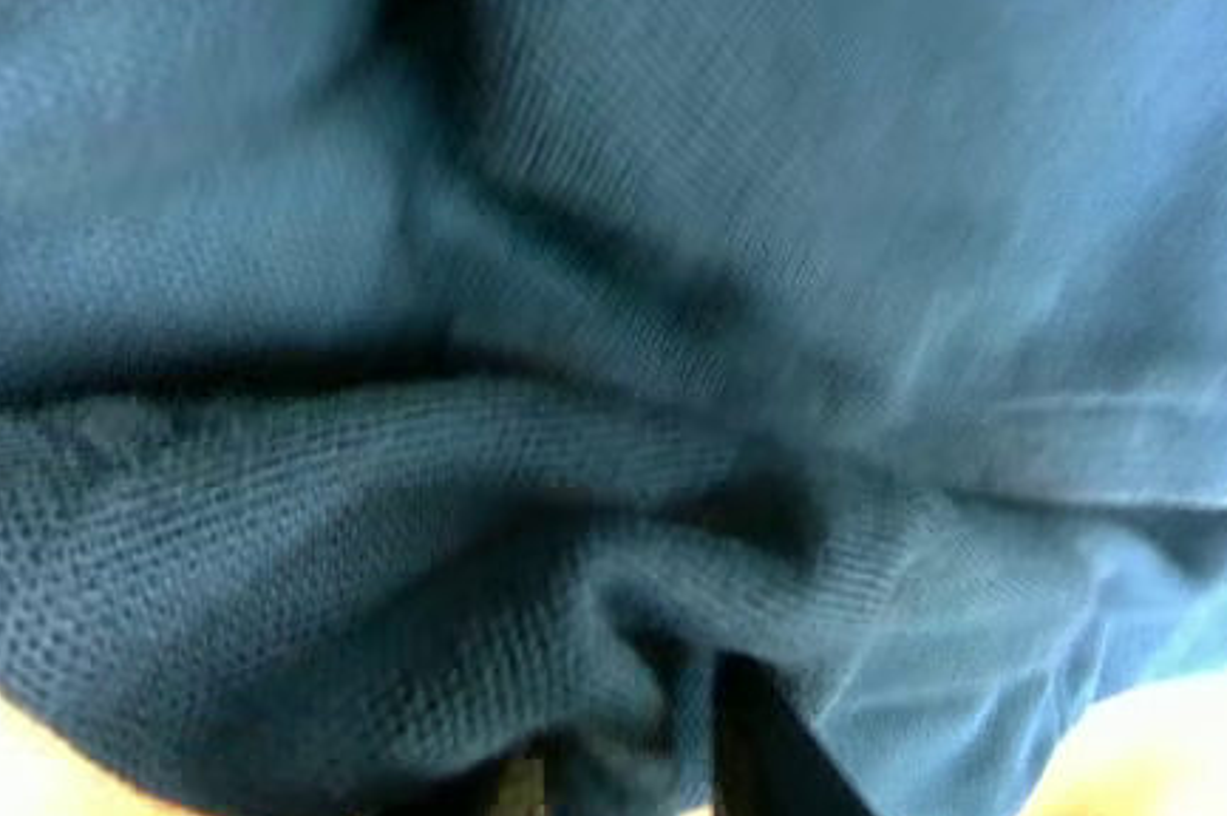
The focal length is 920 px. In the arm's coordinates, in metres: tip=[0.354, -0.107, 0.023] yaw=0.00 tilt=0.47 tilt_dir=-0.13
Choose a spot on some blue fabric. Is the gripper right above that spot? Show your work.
Blue fabric: pixel (636, 706)
Spot straight below the gripper: (627, 690)
Offset right in the image ≈ 0.000 m
Offset up in the image ≈ -0.001 m
Image right, in the arm's axes = (cos(yaw), sin(yaw)) = (cos(0.00), sin(0.00)) = (1.000, 0.000)
Image up, in the arm's axes = (-sin(yaw), cos(yaw)) = (0.000, 1.000)
Move = offset right * image right + offset up * image up = 0.000 * (1.000, 0.000) + (-0.001) * (0.000, 1.000) = (0.000, -0.001) m
Goal = tip + move = (0.354, -0.107) + (0.000, -0.001) = (0.354, -0.108) m
Length of the move = sqrt(0.000^2 + (-0.001)^2) = 0.001 m
Lined up (within 0.02 m)? 0.001 < 0.02, so yes
